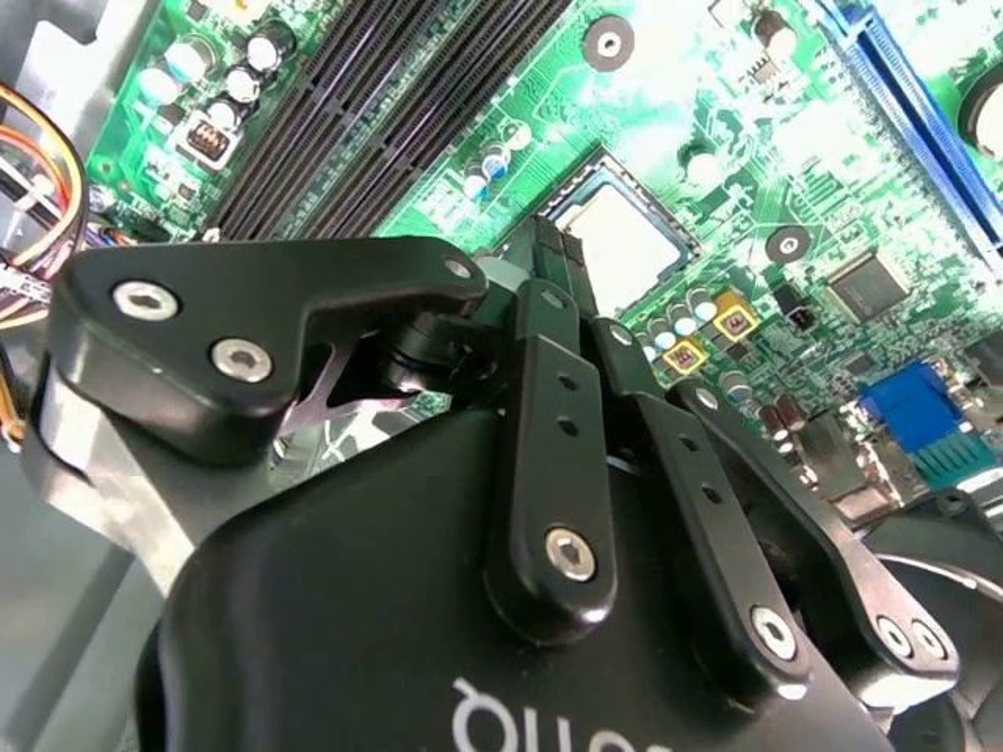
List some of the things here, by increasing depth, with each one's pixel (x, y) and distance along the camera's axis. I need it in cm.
multicolored wire bundle: [65, 171], 14.9 cm
green motherboard: [825, 193], 16.3 cm

